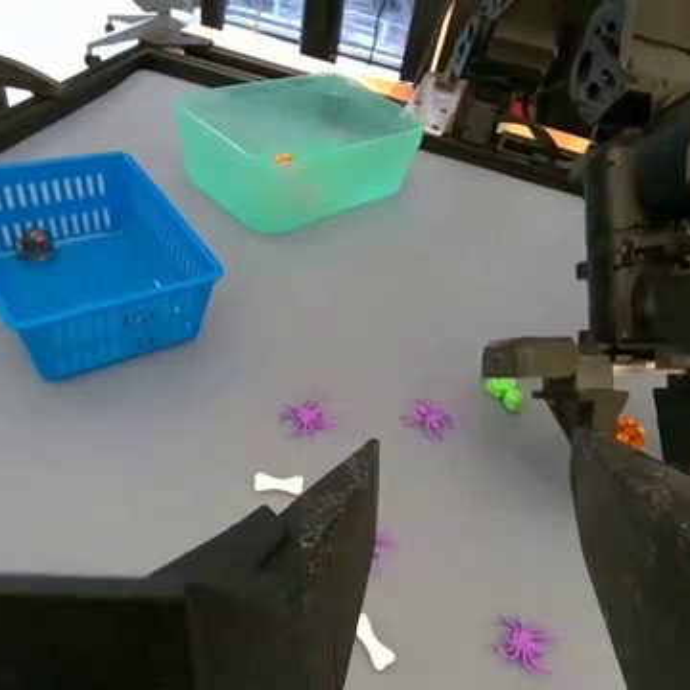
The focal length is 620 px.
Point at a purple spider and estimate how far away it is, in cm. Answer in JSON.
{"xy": [524, 639], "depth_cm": 29.1}
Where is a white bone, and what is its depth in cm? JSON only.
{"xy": [380, 652], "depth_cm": 27.1}
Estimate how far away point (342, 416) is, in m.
0.37
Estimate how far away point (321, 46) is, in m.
2.15
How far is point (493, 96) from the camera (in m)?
0.64
